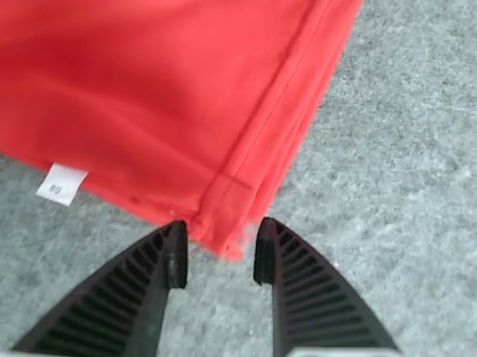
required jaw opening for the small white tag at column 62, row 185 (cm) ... 1.5
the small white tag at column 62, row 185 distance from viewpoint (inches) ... 7.4
